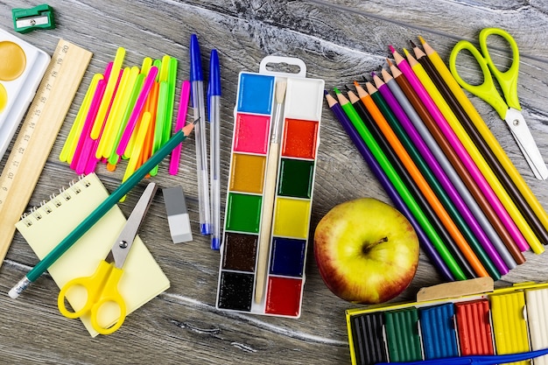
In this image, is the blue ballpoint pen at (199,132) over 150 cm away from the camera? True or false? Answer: false
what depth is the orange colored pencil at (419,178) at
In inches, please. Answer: 24.0 in
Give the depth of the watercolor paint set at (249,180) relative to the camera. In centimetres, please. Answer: 60.5 cm
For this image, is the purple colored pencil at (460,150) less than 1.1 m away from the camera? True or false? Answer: true
